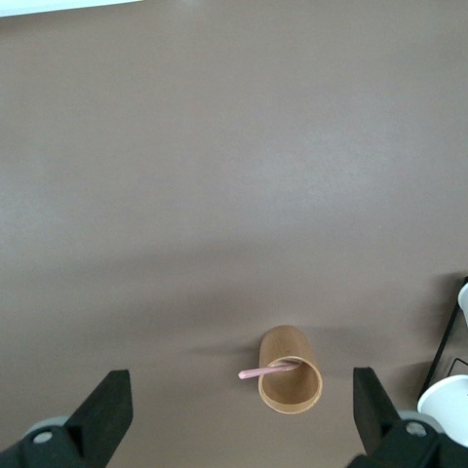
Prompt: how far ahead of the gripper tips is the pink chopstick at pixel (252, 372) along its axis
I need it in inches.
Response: Estimated 12.0 in.

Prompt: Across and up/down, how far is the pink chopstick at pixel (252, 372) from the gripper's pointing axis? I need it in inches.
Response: Go 0.3 in to the left and 6.0 in down.

